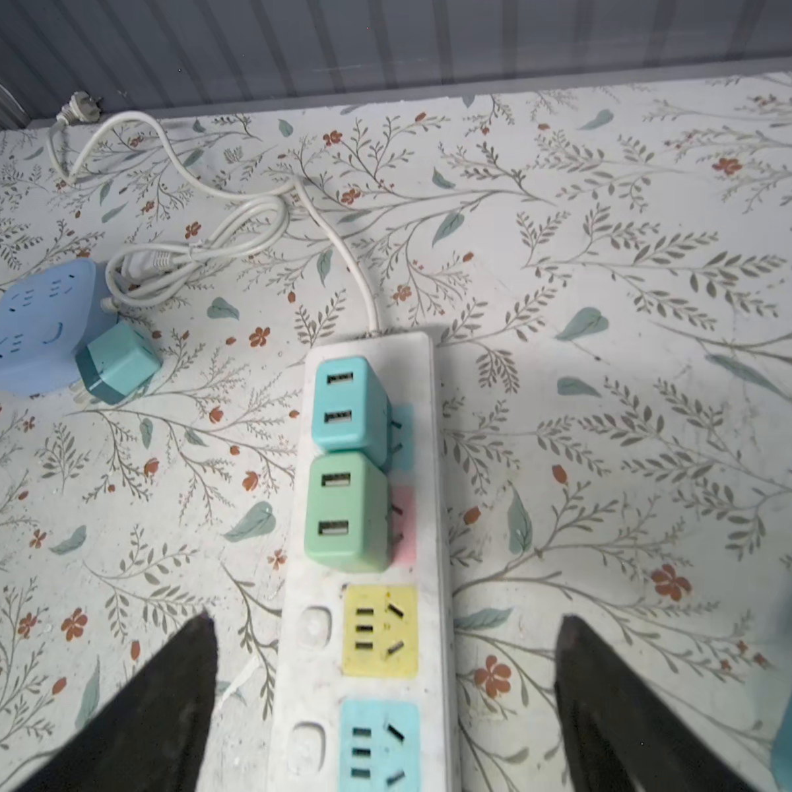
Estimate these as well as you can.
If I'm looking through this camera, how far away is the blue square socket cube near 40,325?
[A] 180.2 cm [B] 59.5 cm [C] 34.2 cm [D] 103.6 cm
[C]
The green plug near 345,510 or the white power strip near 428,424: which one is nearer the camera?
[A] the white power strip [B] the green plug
[B]
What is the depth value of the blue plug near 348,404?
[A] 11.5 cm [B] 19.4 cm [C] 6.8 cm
[B]
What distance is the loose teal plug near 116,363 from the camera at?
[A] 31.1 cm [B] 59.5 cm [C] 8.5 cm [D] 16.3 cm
[A]
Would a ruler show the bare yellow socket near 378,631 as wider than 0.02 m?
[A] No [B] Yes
[B]
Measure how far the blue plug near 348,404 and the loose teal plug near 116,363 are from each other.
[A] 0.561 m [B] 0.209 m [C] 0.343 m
[B]
